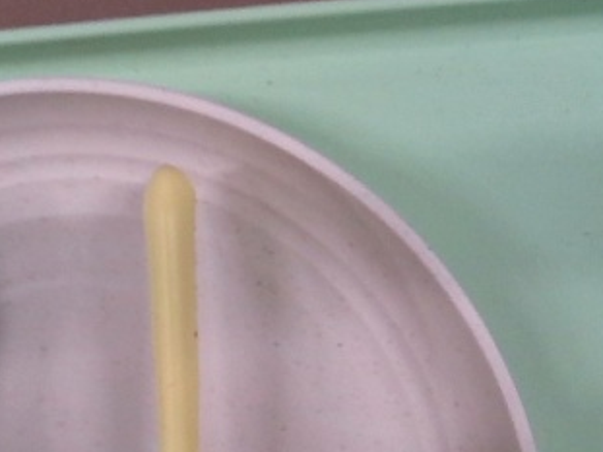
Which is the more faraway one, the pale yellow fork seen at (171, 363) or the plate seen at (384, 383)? plate
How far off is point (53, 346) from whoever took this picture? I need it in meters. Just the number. 0.17
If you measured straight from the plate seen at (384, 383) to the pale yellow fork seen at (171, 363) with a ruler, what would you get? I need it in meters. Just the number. 0.06
